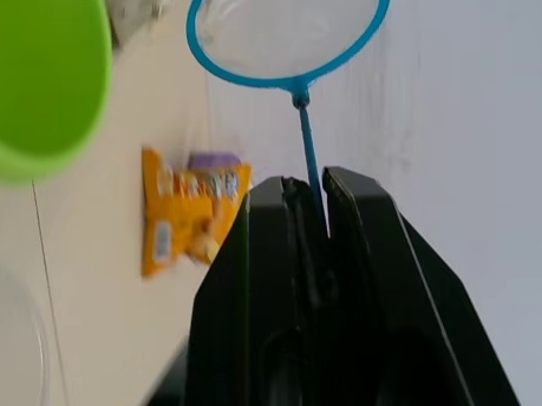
between pixel [237, 74] and pixel [38, 244] which is further from camera
Reply in plain English.
Checking pixel [237, 74] against pixel [38, 244], the farther from the camera turns out to be pixel [38, 244].

between pixel [409, 138] and pixel [207, 41] which is further from camera
Reply in plain English.
Checking pixel [409, 138] against pixel [207, 41], the farther from the camera turns out to be pixel [409, 138].

between pixel [428, 44] and pixel [185, 201] which is further from camera
Reply in plain English.
Checking pixel [428, 44] against pixel [185, 201], the farther from the camera turns out to be pixel [428, 44].

What distance separates pixel [322, 15] from the camera? Reply in plain English.
The distance from the camera to pixel [322, 15] comes out to 0.165 meters.

How far is pixel [322, 15] from pixel [38, 244]? Reply in plain English.
Pixel [38, 244] lies at a distance from pixel [322, 15] of about 0.268 meters.

How much distance lies between pixel [428, 44] and pixel [185, 201], point to point? Reply in plain English.
The real-world distance between pixel [428, 44] and pixel [185, 201] is approximately 0.450 meters.

Using depth, how far is pixel [409, 138] from pixel [207, 41]? Reply in plain English.
In the real scene, pixel [409, 138] and pixel [207, 41] are separated by 0.607 meters, point to point.

